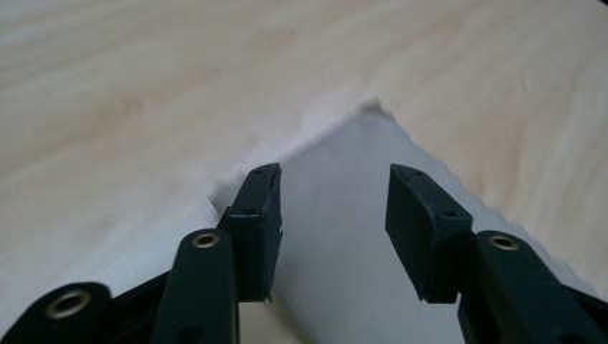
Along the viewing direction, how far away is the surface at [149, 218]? Approximately 15.4 centimetres
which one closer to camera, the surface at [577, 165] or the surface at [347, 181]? The surface at [347, 181]
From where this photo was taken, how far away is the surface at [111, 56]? Approximately 19.8 centimetres
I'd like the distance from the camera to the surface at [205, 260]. Approximately 6.3 centimetres
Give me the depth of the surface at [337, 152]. Approximately 18.6 centimetres
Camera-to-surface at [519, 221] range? Approximately 17.9 centimetres
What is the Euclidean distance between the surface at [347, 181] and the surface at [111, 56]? Approximately 17.0 centimetres
